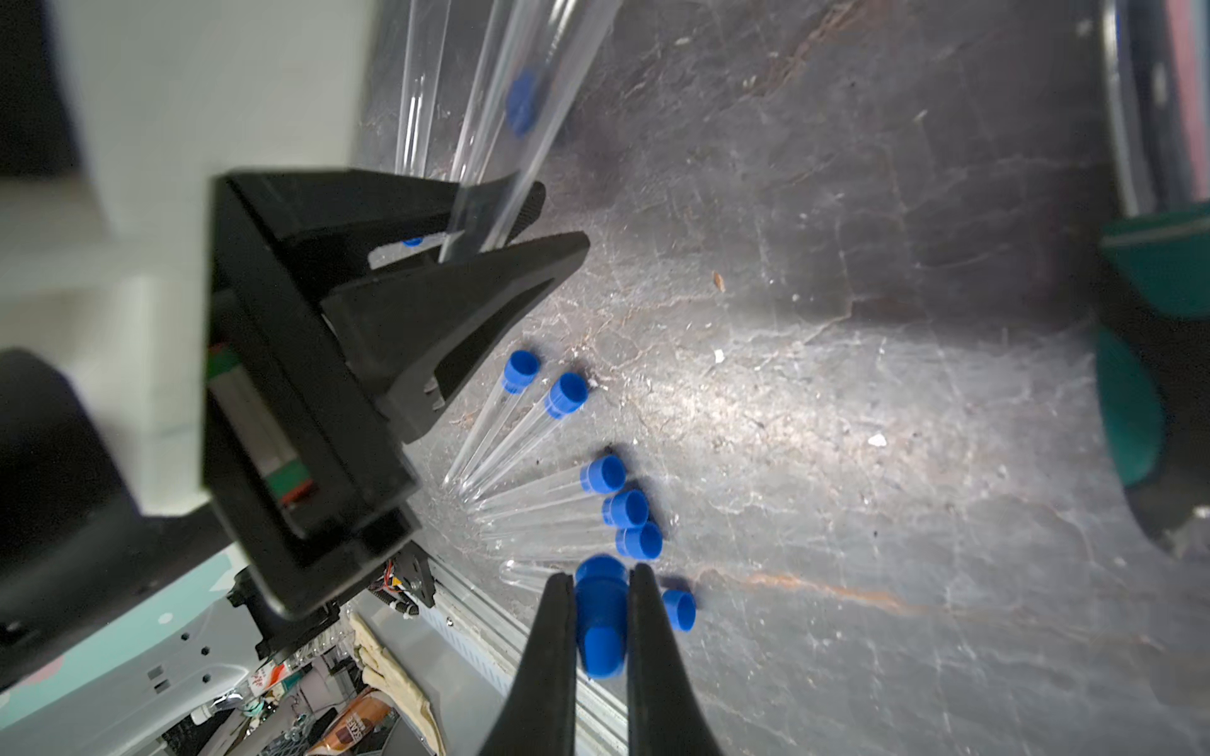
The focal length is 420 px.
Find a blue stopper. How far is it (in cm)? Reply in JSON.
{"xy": [523, 363], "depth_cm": 21.0}
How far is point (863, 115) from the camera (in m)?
0.105
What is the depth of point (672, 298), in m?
0.155
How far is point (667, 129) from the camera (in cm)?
13.6
